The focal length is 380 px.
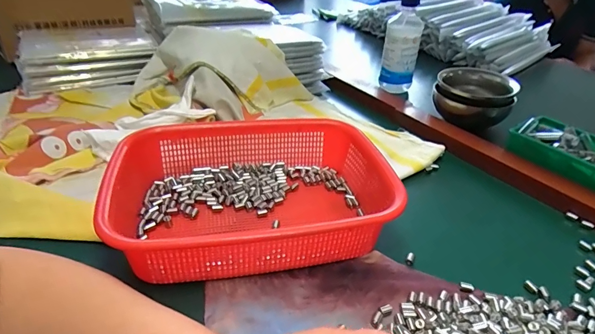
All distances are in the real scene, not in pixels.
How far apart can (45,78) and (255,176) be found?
1.581ft

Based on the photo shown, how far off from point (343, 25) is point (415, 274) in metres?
1.013

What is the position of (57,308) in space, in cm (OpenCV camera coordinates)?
(-15.8, 9.4, 24.7)

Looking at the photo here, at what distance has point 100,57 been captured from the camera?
71.8 cm

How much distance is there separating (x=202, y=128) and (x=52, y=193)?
187 mm

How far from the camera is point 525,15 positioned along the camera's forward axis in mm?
1090

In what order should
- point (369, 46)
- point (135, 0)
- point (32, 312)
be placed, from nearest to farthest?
point (32, 312) < point (135, 0) < point (369, 46)

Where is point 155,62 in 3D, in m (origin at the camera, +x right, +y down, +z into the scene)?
(-0.270, -0.198, 0.710)

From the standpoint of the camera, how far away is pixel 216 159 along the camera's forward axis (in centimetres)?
48.8

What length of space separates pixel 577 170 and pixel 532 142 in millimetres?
65

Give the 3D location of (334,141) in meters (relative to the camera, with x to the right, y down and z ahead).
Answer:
(0.048, -0.034, 0.492)

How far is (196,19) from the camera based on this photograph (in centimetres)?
76.7

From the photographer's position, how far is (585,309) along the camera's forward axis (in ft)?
1.132

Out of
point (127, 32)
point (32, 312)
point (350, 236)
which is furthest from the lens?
point (127, 32)

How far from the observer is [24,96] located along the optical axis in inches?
26.80

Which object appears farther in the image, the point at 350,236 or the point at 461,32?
the point at 461,32

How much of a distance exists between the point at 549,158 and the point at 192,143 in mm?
480

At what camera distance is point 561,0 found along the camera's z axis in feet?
4.884

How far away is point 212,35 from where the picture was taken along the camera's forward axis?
26.43 inches

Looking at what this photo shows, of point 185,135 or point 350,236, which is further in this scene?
point 185,135

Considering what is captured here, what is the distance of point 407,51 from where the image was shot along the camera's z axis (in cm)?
72.6

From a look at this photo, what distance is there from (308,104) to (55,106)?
1.455ft

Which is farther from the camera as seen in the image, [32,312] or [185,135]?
[185,135]
